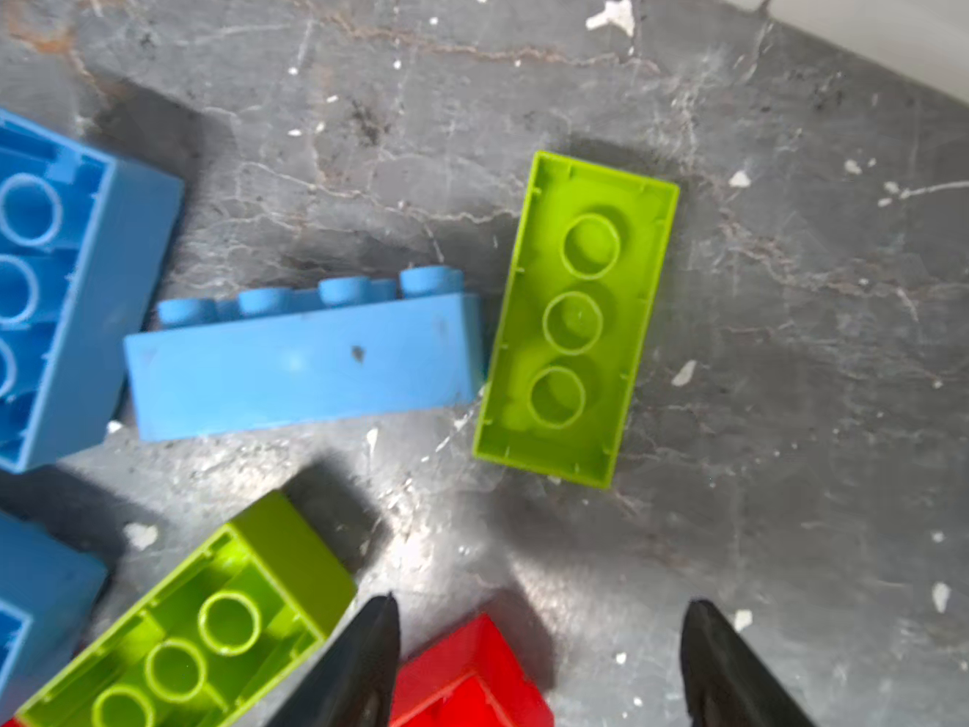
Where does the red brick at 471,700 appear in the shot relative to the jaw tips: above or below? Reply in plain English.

In the shot, the red brick at 471,700 is below the jaw tips.

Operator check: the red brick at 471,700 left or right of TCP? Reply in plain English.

For alignment with the red brick at 471,700, the direction of travel is left.

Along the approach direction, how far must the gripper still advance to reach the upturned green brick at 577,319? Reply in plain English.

Along the tool axis, the upturned green brick at 577,319 sits beyond the tool tip by 4.0 centimeters.

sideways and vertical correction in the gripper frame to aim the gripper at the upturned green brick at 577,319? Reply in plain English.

Aligning the claw with the upturned green brick at 577,319 in the end effector's frame takes 0.9 centimeters to the right and 4.1 centimeters up.

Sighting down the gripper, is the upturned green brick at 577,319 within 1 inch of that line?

No

